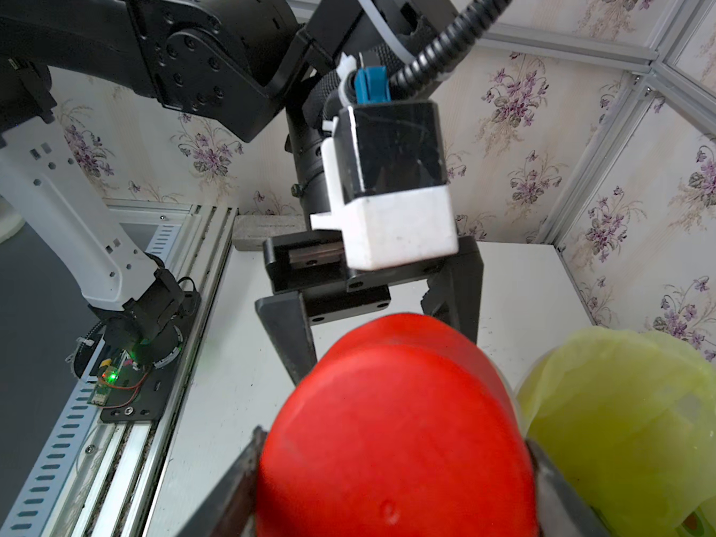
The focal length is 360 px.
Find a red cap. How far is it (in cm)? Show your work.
Location: (398, 485)
Edge pixels: (264, 446), (524, 446)
Apparent span = 524 - 264 = 260 px
Actual span: about 5.6 cm
Depth = focal length * actual span / apparent span = 360 * 5.6 / 260 = 7.8 cm
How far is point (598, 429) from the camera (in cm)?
35.6
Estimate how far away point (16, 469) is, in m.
0.42
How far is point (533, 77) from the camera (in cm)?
63.1
